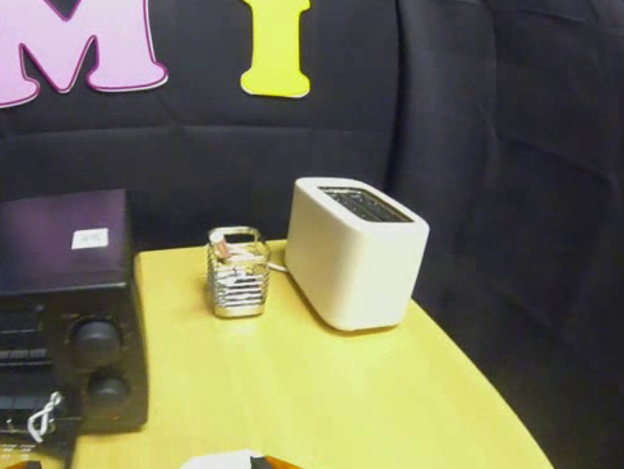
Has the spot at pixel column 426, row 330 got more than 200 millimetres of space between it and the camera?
yes
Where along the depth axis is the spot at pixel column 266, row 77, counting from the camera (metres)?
0.831
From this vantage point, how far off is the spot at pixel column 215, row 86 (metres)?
0.784
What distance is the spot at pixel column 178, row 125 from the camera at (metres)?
0.773
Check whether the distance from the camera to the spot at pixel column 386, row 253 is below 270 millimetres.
no
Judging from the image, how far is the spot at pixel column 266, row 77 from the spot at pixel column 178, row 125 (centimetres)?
22.7
